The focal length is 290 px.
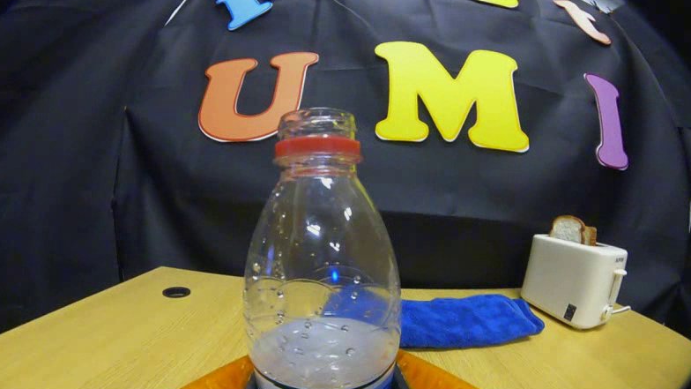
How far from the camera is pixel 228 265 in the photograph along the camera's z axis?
0.54 metres

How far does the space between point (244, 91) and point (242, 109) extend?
0.06m

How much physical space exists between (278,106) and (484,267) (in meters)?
0.57

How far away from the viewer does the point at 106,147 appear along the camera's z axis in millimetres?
502

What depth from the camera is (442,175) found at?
508mm

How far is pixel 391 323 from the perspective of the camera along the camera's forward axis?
0.09 metres

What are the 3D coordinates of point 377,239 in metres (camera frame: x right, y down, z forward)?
(0.011, 0.018, 0.095)

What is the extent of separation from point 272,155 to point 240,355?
41.3 cm

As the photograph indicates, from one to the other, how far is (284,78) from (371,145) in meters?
0.27

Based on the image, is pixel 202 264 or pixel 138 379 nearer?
pixel 138 379

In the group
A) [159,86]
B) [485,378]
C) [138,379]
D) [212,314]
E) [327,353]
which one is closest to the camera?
[327,353]

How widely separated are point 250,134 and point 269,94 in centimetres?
11.3

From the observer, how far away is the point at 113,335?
0.651 ft

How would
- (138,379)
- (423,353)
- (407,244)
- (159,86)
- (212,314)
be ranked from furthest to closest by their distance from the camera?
(159,86) → (407,244) → (212,314) → (423,353) → (138,379)

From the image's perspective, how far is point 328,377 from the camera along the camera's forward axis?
0.250 ft

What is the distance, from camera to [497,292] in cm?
47.2

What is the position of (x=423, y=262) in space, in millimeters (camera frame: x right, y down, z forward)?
(151, 143, 502)

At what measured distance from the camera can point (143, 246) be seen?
21.62 inches

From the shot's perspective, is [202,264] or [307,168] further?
[202,264]

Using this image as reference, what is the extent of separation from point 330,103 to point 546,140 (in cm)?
48.0

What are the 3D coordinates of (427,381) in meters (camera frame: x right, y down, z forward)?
(0.037, 0.088, 0.090)

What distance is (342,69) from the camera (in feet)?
1.85

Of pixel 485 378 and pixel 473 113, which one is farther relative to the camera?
pixel 473 113
